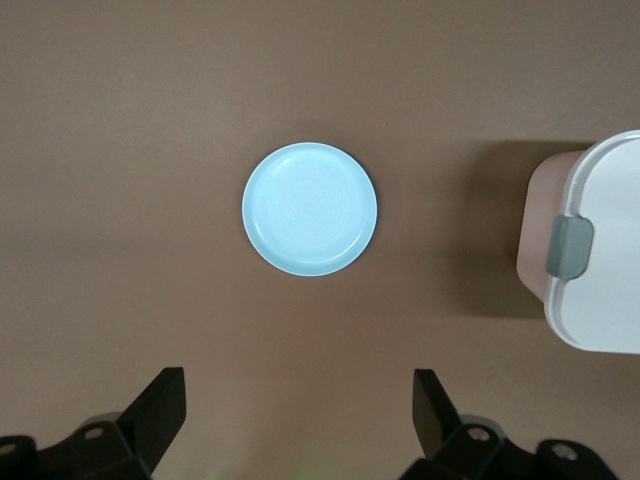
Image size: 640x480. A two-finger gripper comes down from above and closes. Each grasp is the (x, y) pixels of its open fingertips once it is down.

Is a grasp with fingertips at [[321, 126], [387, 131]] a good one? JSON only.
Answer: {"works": false, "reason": "misses"}

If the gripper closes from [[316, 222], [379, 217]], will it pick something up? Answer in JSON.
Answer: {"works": true}

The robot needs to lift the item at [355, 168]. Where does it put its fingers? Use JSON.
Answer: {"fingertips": [[316, 212], [374, 236]]}

